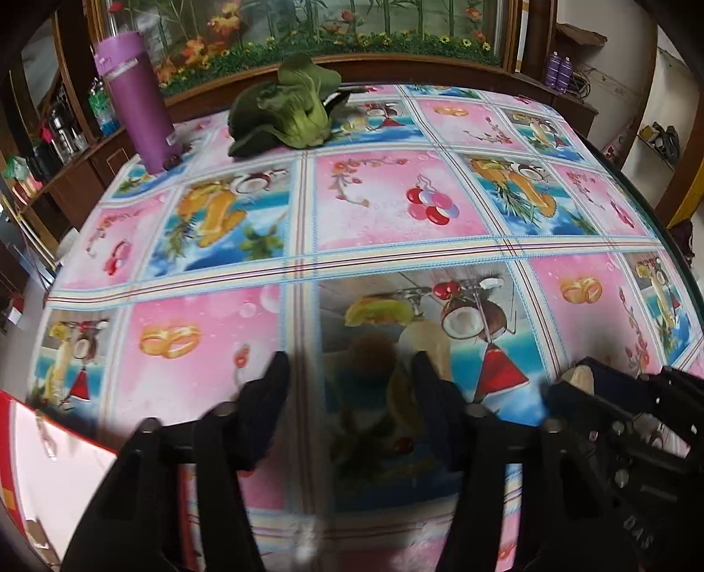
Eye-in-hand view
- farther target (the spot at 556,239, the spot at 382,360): the spot at 556,239
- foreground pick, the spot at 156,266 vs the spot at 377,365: the spot at 377,365
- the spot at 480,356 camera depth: 12.9 cm
